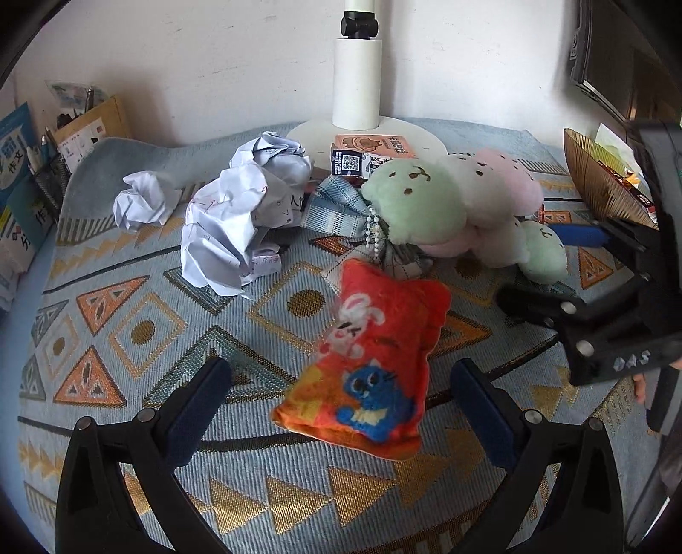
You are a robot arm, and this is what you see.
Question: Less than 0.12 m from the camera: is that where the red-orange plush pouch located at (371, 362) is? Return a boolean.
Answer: true

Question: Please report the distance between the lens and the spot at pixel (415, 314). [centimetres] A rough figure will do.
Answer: It's about 11 cm away.

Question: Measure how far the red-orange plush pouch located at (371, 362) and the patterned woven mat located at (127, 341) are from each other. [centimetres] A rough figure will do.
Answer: About 15 cm, straight-line.

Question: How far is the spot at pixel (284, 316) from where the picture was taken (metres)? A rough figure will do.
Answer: It's roughly 0.14 m from the lens.

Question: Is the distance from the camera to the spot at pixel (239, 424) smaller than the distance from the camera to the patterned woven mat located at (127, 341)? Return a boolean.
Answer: true

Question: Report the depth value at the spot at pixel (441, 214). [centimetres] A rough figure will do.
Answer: It's about 11 cm away.

